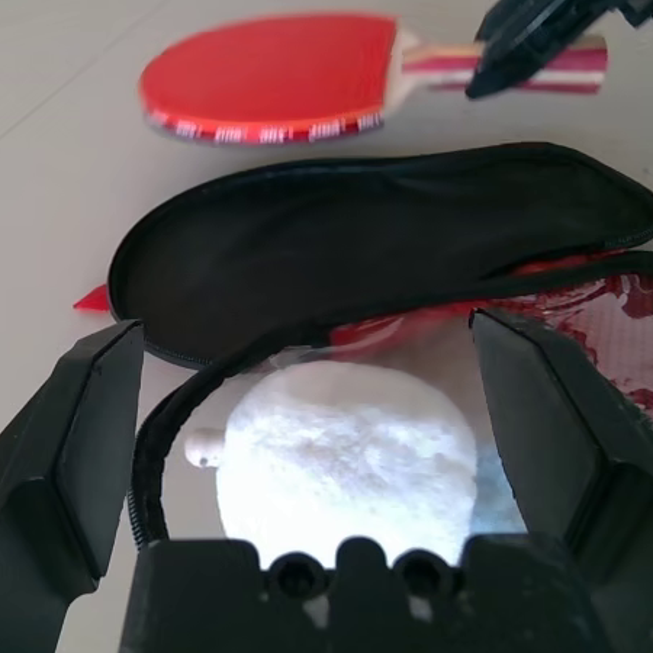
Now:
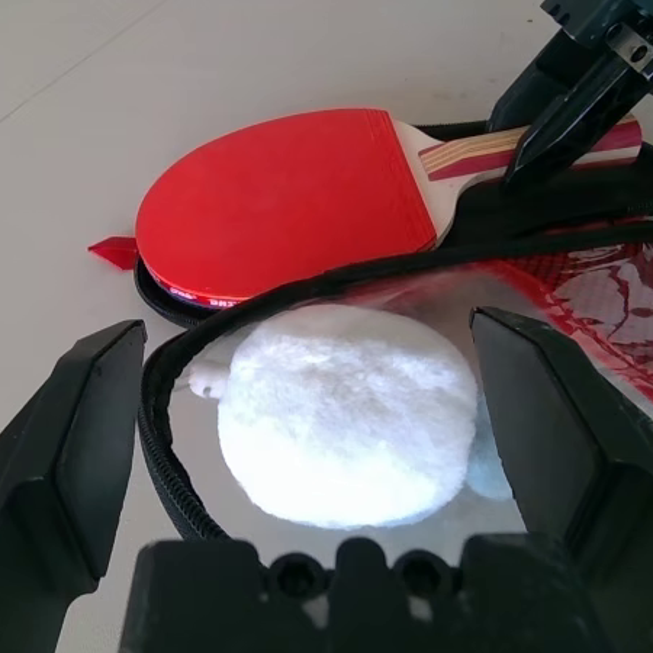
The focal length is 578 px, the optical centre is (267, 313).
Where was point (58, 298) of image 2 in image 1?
[44, 353]
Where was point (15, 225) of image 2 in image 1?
out of view
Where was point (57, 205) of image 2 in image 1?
[37, 255]
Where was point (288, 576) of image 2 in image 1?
on the gripper
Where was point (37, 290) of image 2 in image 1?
[22, 346]
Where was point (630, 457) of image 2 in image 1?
on the gripper
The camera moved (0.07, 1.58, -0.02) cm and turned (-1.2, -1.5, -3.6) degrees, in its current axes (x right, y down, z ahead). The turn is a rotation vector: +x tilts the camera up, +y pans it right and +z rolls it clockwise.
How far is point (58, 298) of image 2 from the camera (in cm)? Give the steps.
Same point in image 1: (44, 353)
Lens distortion: small
With the camera's turn undone = (44, 353) rotated by (1.2, 1.5, 3.6) degrees = (60, 327)
Shift in y = 327 - 298 = 29 px
Pixels from centre = 327 - 313 = 14 px
Depth = (focal length * move down - pixels from centre * move ahead) / shift = (578 * 1.58 - 14 * (-0.02)) / 29 = (913.24 - (-0.28)) / 29 = 913.52 / 29 = 31.5 cm
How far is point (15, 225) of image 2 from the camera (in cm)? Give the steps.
Same point in image 1: out of view, so can't triangulate
Depth by eye: about 35.5 cm
